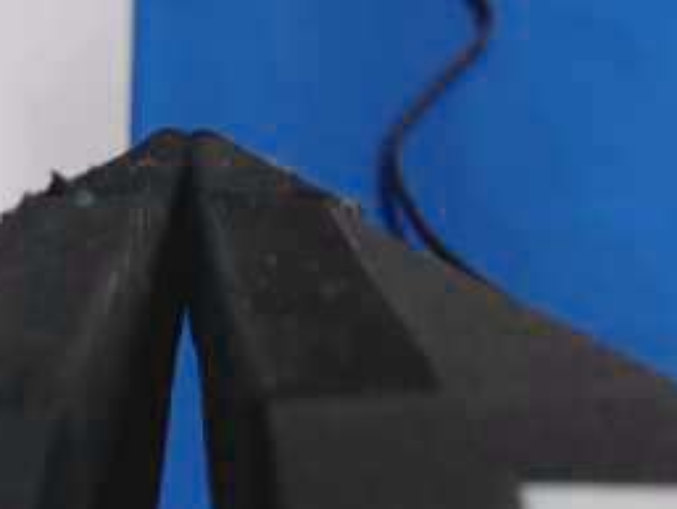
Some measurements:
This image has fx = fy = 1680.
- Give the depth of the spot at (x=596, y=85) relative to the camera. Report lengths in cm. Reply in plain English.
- That's 49.4 centimeters.
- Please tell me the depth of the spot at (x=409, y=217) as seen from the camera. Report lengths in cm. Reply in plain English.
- I'd estimate 42.6 centimeters.
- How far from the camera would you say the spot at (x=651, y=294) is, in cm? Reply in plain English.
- About 42.2 centimeters.
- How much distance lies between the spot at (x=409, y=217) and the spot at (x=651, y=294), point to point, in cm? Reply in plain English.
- The distance is about 6.1 centimeters.
